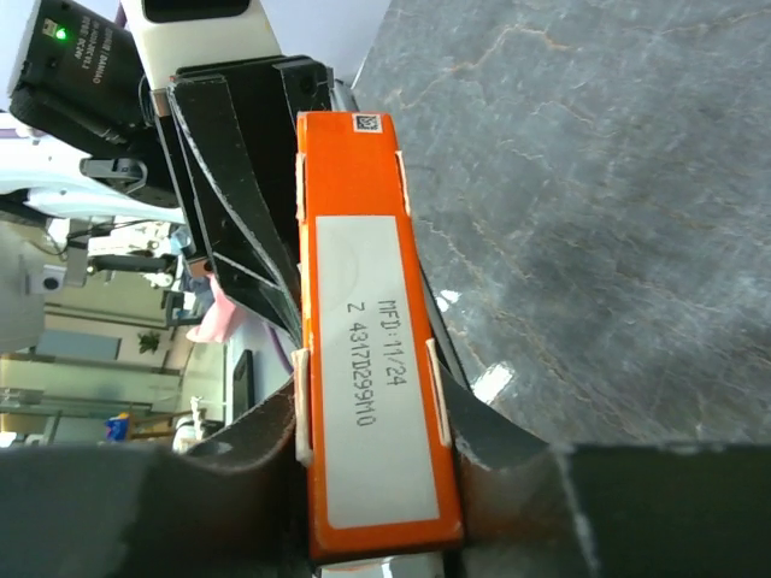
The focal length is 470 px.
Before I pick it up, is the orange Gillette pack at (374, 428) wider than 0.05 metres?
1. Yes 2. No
2. No
